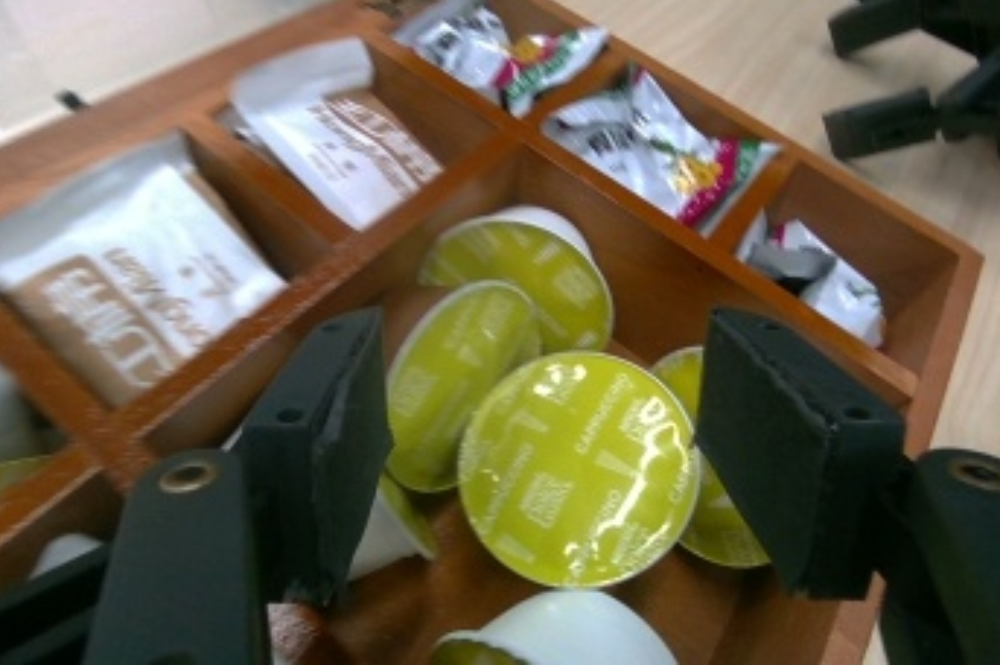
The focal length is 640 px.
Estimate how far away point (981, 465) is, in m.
0.064
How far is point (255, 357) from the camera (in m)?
0.129
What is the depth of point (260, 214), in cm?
15.7
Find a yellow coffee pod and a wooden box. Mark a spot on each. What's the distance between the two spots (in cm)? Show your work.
Yellow coffee pod: pixel (575, 459), depth ≈ 14.1 cm
Wooden box: pixel (721, 613), depth ≈ 16.1 cm
Gap in the image plane ≈ 6.0 cm
Depth gap = 16.1 - 14.1 = 2.0 cm
Straight-line distance = √(gap in the image plane² + depth gap²) = √(6.0² + 2.0²) = 6.3 cm
